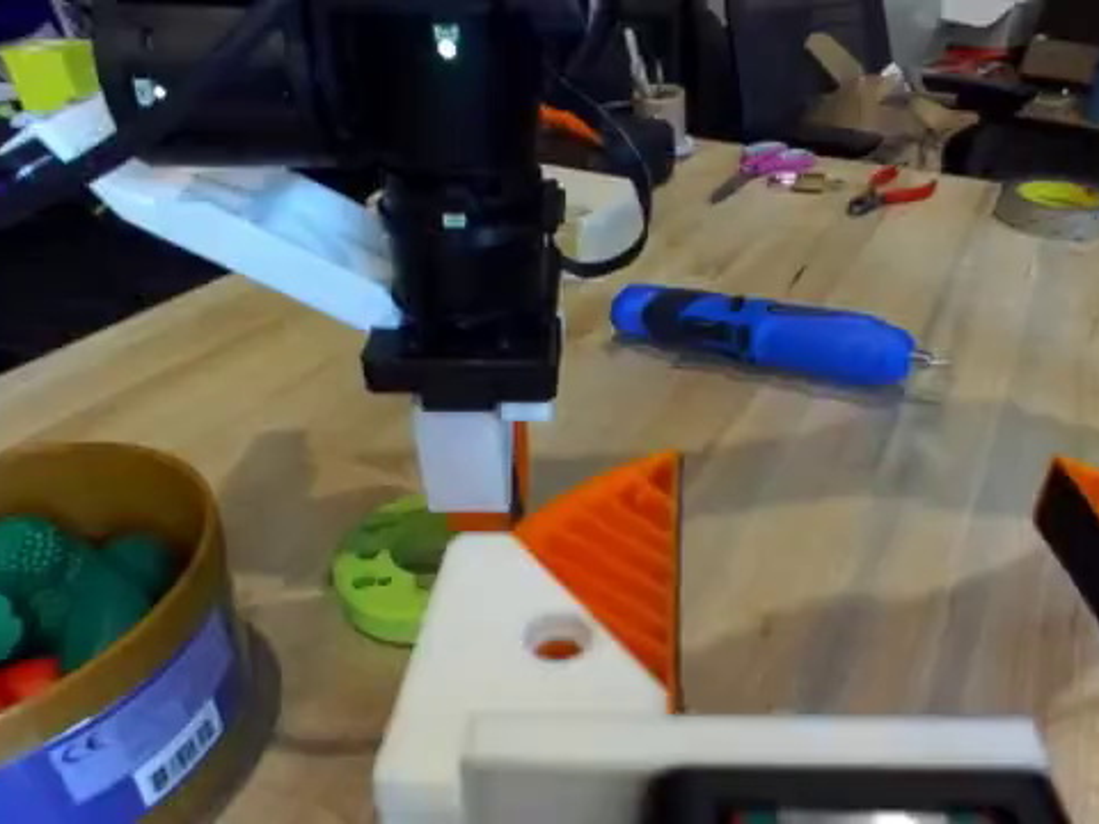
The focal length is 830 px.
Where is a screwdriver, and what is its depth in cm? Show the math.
Location: (832, 344)
Endpoints: (613, 314), (944, 361)
Apparent size = √((944 − 613)² + (361 − 314)²) = 334 px
Real size ≈ 23.0 cm
Distance from the camera = focal length × real size / apparent size = 830 × 23.0 / 334 = 57.2 cm
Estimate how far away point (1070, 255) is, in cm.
73.2
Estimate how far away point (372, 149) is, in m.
0.267
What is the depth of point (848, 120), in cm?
200.0
